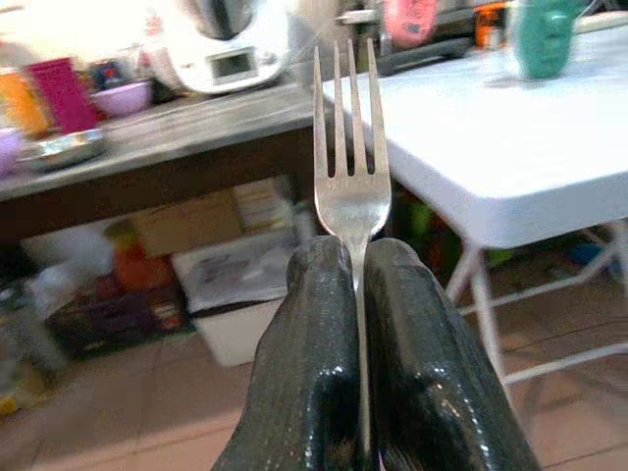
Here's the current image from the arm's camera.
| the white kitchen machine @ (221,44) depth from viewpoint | 98.7 cm |
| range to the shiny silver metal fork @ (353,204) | 11.7 cm |
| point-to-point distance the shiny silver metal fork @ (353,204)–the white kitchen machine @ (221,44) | 100.8 cm |
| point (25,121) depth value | 96.0 cm |
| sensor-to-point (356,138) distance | 13.3 cm |
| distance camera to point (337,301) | 7.0 cm |
